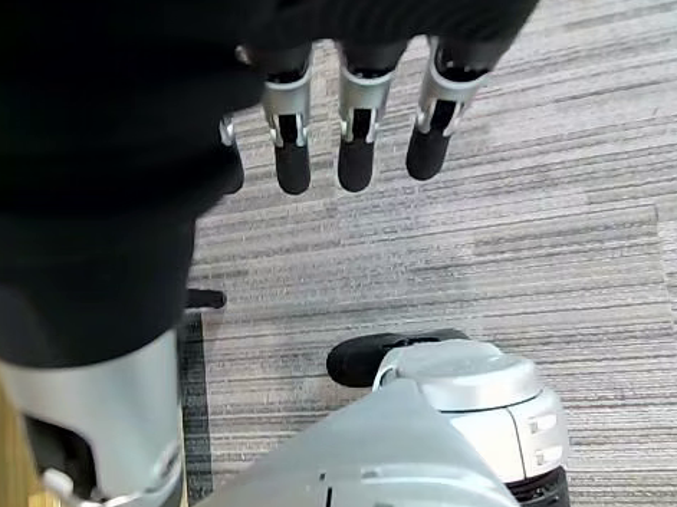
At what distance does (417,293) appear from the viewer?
0.587 meters

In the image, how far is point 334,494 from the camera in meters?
0.121

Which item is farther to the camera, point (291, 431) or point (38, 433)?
point (291, 431)

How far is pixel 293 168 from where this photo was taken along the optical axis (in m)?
0.197

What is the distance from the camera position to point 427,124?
18.6cm

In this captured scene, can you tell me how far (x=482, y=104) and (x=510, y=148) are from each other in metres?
0.066

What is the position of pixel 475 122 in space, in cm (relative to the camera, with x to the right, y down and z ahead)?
(16.6, -16.0, 60.1)

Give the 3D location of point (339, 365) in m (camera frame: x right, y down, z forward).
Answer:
(0.002, 0.145, 0.577)

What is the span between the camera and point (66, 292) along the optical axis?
0.151ft

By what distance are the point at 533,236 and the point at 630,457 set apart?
0.265 m

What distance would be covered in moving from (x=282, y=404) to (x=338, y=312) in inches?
5.80

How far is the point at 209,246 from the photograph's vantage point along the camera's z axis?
638 millimetres

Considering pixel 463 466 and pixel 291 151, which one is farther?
pixel 291 151

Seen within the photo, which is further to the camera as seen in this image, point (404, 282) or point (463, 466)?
point (404, 282)

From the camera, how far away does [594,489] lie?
0.539m

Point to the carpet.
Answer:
(579, 198)

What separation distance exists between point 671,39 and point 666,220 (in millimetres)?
209

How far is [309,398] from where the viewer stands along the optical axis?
0.592m
